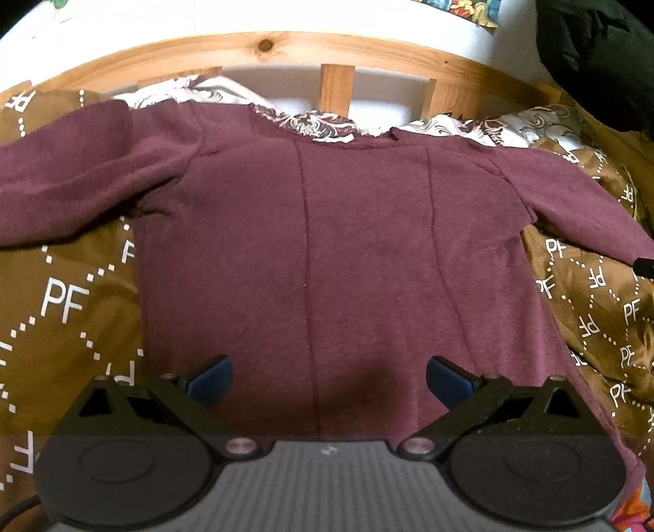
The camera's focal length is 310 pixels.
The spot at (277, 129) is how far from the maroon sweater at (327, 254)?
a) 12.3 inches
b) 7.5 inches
b
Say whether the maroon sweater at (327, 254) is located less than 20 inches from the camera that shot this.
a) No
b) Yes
b
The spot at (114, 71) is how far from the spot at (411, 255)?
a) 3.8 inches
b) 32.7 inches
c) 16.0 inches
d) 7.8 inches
c
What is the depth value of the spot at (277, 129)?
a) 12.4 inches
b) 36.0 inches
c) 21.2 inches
a
